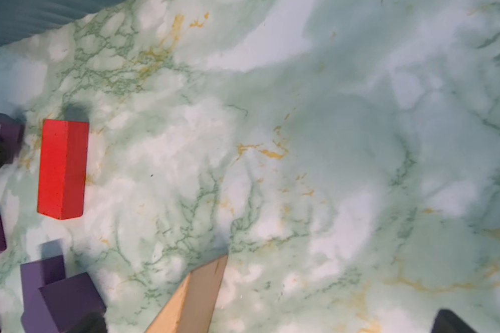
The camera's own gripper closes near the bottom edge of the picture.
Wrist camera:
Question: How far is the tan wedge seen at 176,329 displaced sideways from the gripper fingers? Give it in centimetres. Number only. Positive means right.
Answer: -3.7

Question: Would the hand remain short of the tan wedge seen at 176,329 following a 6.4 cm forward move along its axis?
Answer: No

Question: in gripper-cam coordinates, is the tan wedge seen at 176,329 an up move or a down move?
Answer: down

